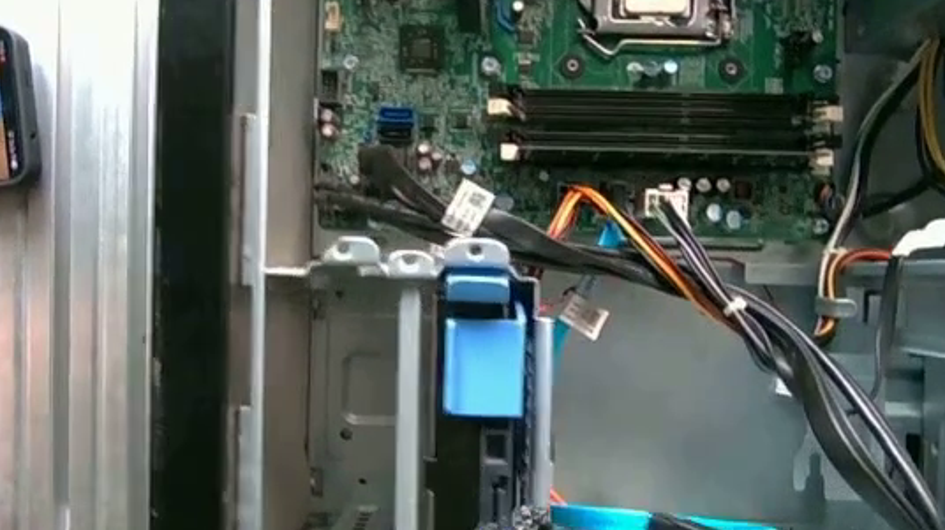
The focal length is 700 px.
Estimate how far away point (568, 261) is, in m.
0.27
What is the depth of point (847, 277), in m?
0.31
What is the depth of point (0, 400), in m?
0.35
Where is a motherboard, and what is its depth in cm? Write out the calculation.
Position in the image: (549, 22)
Endpoints: (320, 44), (837, 49)
Apparent span = √((837 − 320)² + (49 − 44)²) = 517 px
Physical span ≈ 24.5 cm
Distance from the camera = focal length × physical span ÷ apparent span = 700 × 24.5 ÷ 517 = 33.2 cm
